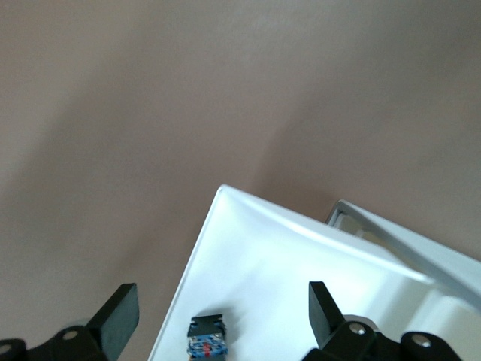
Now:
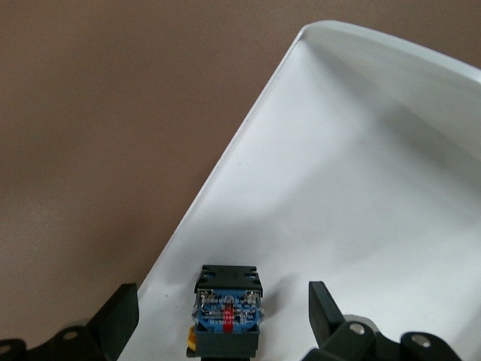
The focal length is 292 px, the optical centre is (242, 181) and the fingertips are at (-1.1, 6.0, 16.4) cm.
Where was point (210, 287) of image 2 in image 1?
[194, 335]
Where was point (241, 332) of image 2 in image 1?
[215, 356]
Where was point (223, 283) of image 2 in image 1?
[201, 330]
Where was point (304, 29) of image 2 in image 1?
[222, 186]
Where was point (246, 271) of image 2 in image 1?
[215, 318]
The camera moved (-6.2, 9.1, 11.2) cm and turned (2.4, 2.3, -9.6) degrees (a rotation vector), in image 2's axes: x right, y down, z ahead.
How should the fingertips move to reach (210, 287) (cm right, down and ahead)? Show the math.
Same point in image 1: (194, 335)
Lens distortion: small
Without the rotation = (194, 335) rotated by (-2.4, -2.3, 9.6) degrees = (154, 341)
Parallax in x = 154 - 210 = -56 px
Pixels from centre = 154 - 242 = -88 px
Depth = (focal length * move right - pixels from centre * move ahead) / parallax = (292 * (-6.2) - (-88) * 11.2) / (-56) = (-1810.4 - (-985.6)) / (-56) = -824.8 / (-56) = 14.7 cm
Right of the camera = (x - centre x) * depth / focal length = (210 - 242) * 14.7 / 292 = -1.6 cm
Down from the camera = (y - centre y) * depth / focal length = (287 - 181) * 14.7 / 292 = 5.3 cm
Offset = (right, down, depth) - fingertips = (-1.6, 5.3, 14.7) - (-1.1, 6.0, 16.4) = (-0.5, -0.7, -1.7) cm
Between the fingers? yes
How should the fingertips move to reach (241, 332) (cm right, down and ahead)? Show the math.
Same point in image 1: (215, 356)
Lens distortion: small
Without the rotation = (215, 356) rotated by (-2.4, -2.3, 9.6) degrees = (171, 366)
Parallax in x = 171 - 241 = -70 px
Pixels from centre = 171 - 242 = -71 px
Depth = (focal length * move right - pixels from centre * move ahead) / parallax = (292 * (-6.2) - (-71) * 11.2) / (-70) = (-1810.4 - (-795.2)) / (-70) = -1015.2 / (-70) = 14.5 cm
Right of the camera = (x - centre x) * depth / focal length = (241 - 242) * 14.5 / 292 = 0.0 cm
Down from the camera = (y - centre y) * depth / focal length = (332 - 181) * 14.5 / 292 = 7.5 cm
Offset = (right, down, depth) - fingertips = (0.0, 7.5, 14.5) - (-1.1, 6.0, 16.4) = (1.1, 1.5, -1.9) cm
Between the fingers? maybe
